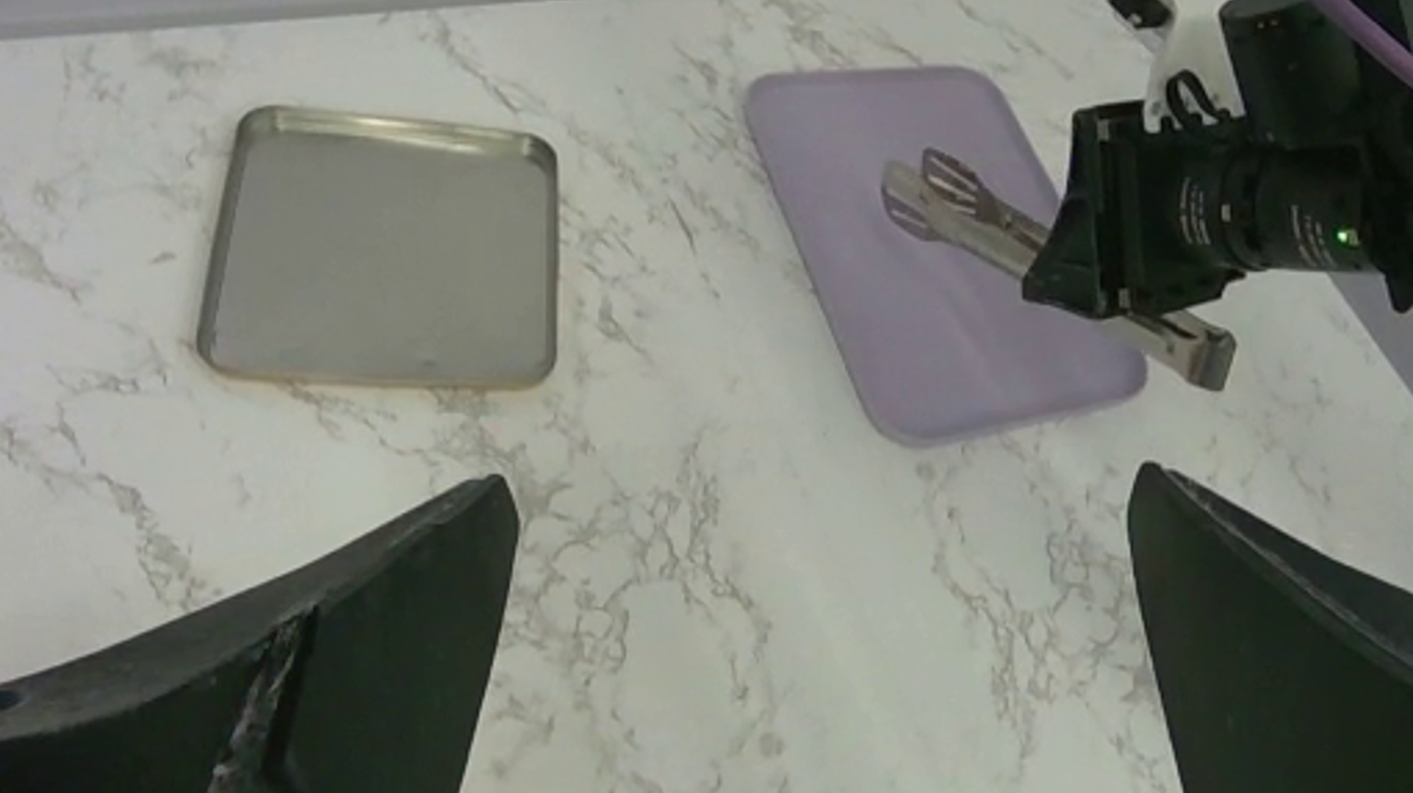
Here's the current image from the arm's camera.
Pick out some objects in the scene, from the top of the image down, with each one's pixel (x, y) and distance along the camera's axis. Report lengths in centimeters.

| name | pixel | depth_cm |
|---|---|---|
| gray metal tray | [347, 248] | 62.7 |
| purple tray | [937, 345] | 72.1 |

